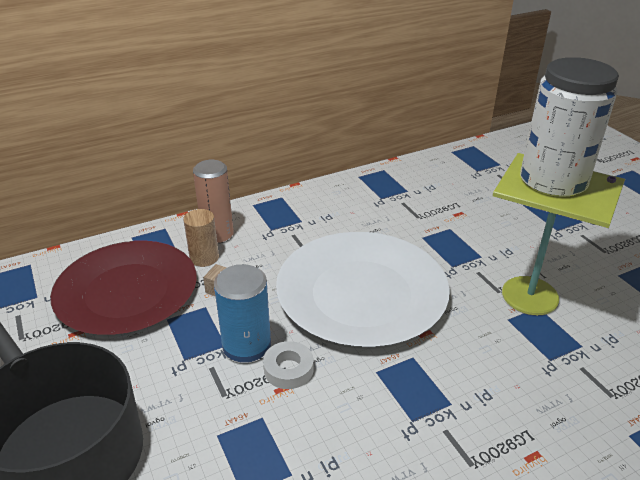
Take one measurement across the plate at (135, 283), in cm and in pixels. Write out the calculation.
True size ≈ 21.1 cm
Edges: (51, 305), (195, 269)
Apparent size = √((195 − 51)² + (305 − 269)²) = 148 px
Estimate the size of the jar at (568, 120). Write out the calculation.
True size ≈ 16.7 cm
Edges: (546, 194), (587, 59)
Apparent size = √((587 − 546)² + (194 − 59)²) = 141 px
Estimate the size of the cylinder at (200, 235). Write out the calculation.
True size ≈ 9.2 cm
Edges: (197, 209), (205, 266)
Apparent size = √((205 − 197)² + (266 − 209)²) = 58 px
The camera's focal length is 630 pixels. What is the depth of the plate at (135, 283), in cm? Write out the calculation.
Distance = focal length × true size ÷ apparent size = 630 × 21.1 ÷ 148 = 89.8 cm
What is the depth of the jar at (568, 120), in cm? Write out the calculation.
Distance = focal length × true size ÷ apparent size = 630 × 16.7 ÷ 141 = 74.6 cm
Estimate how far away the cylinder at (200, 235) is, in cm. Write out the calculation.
Distance = focal length × true size ÷ apparent size = 630 × 9.2 ÷ 58 = 99.9 cm
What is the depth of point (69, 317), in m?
0.882
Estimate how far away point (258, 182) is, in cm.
150.3
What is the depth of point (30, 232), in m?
1.310
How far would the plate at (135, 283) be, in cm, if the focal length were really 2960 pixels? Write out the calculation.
Distance = focal length × true size ÷ apparent size = 2960 × 21.1 ÷ 148 = 422.0 cm
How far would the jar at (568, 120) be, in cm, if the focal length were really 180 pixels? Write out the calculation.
Distance = focal length × true size ÷ apparent size = 180 × 16.7 ÷ 141 = 21.3 cm
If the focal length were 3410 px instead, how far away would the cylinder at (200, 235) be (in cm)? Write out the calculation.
Distance = focal length × true size ÷ apparent size = 3410 × 9.2 ÷ 58 = 540.9 cm
